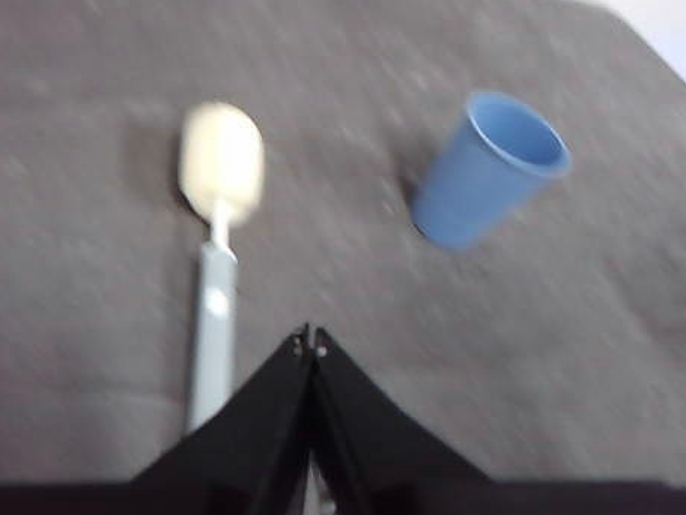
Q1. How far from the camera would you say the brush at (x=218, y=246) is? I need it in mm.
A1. 427 millimetres.

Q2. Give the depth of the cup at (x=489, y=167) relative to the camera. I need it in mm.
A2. 471 millimetres.

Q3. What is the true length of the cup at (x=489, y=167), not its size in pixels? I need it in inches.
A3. 4.9 inches.

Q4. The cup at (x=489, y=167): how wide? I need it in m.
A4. 0.070 metres.

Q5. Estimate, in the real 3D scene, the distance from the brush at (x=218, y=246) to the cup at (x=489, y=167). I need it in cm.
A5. 19.3 centimetres.

